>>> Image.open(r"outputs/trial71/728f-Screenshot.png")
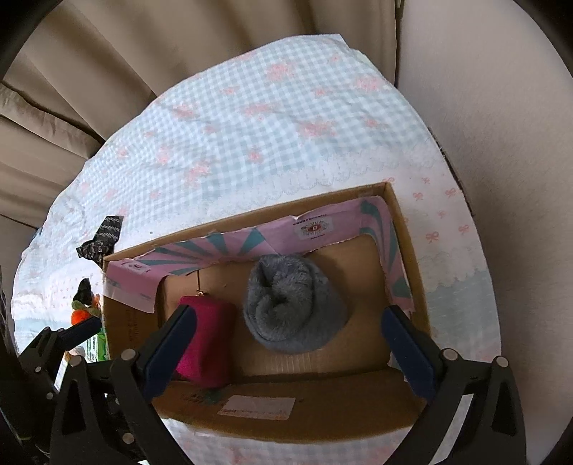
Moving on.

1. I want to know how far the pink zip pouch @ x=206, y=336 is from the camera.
19.6 centimeters
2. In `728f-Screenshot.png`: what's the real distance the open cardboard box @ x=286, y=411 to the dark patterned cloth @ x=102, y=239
44.5 centimeters
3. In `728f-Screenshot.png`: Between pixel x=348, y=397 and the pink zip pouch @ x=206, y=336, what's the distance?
14.7 centimeters
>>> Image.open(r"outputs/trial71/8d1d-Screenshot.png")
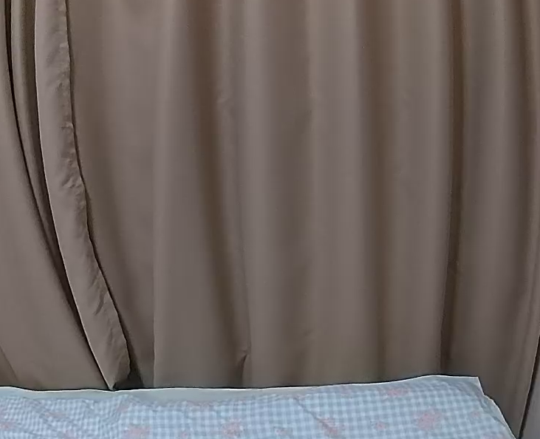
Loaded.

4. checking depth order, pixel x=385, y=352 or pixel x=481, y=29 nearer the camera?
pixel x=481, y=29
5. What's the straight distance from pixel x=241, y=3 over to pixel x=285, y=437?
83.8 centimeters
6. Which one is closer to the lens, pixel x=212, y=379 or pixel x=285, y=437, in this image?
pixel x=285, y=437
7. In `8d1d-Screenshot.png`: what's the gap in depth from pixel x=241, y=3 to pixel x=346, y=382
20.0 centimeters
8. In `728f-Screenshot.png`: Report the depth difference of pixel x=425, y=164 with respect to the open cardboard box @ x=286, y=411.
8.7 centimeters
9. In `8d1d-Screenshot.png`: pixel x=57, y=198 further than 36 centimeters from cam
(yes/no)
yes
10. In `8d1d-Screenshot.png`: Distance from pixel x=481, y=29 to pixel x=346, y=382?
85.6 centimeters
